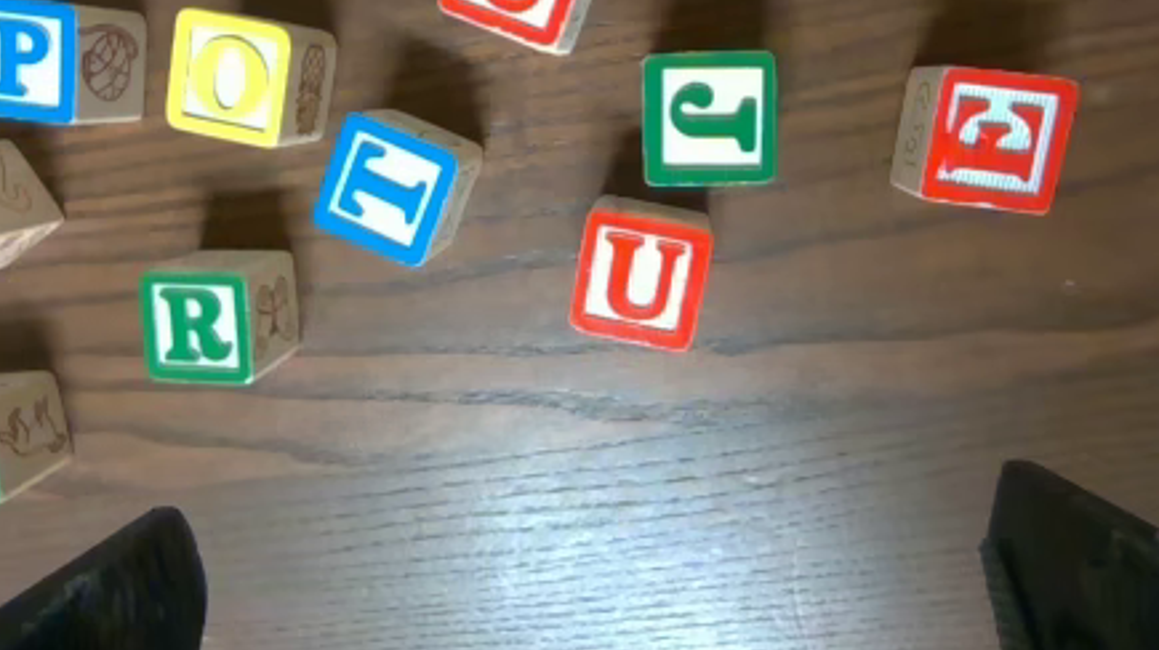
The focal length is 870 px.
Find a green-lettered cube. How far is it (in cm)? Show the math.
Position in the image: (710, 142)
Edge pixels: (710, 54), (710, 185)
Size in pixels = 185 − 54 = 131 px
True size ≈ 3.0 cm
Depth = focal length × true size ÷ size in pixels = 870 × 3.0 ÷ 131 = 19.9 cm
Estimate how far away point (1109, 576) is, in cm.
7.3
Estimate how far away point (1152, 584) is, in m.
0.068
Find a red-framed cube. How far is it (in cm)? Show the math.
Position in the image: (987, 118)
Edge pixels: (975, 207), (994, 69)
Size in pixels = √((994 − 975)² + (207 − 69)²) = 139 px
True size ≈ 3.1 cm
Depth = focal length × true size ÷ size in pixels = 870 × 3.1 ÷ 139 = 19.4 cm
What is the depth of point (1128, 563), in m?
0.071
